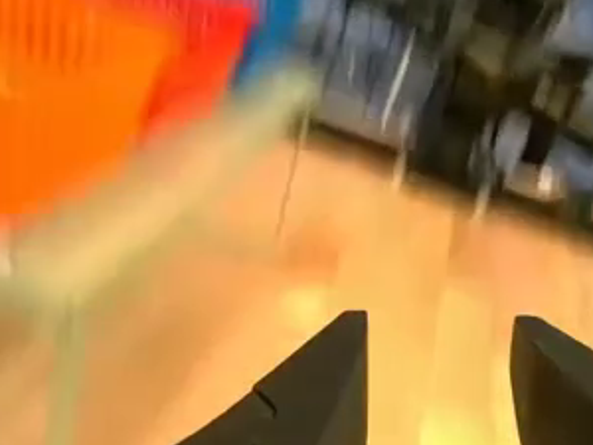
(1) What's the length of the vector from the point at 113,42 to the point at 190,275 in mm?
Solution: 239
(2) Calculate the distance from the point at 281,95 to the point at 522,345. Report lengths in mm.
Solution: 314
(3) What's the distance between the point at 210,384 and the point at 242,319 in mm?
Solution: 66
(4) depth from camera for the point at 113,42
Report lengths in mm.
Solution: 255
